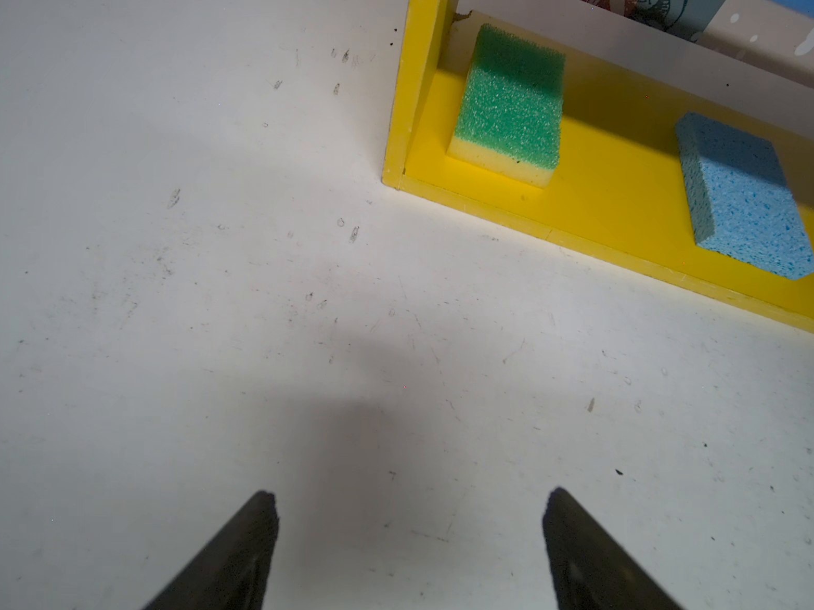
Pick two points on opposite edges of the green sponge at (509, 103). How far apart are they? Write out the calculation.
Physical span ≈ 6.7 cm
Opposite edges: (464, 92), (561, 117)
Span in pixels = sqrt((561 - 464)^2 + (117 - 92)^2) = 100 px
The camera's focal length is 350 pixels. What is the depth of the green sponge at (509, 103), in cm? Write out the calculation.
Distance from the camera = focal length * physical span / span in pixels = 350 * 6.7 / 100 = 23.4 cm
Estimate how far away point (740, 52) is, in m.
0.42
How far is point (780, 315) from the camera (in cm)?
23.4
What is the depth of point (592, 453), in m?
0.18
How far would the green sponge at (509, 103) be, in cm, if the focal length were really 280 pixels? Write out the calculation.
Distance from the camera = focal length * physical span / span in pixels = 280 * 6.7 / 100 = 18.8 cm
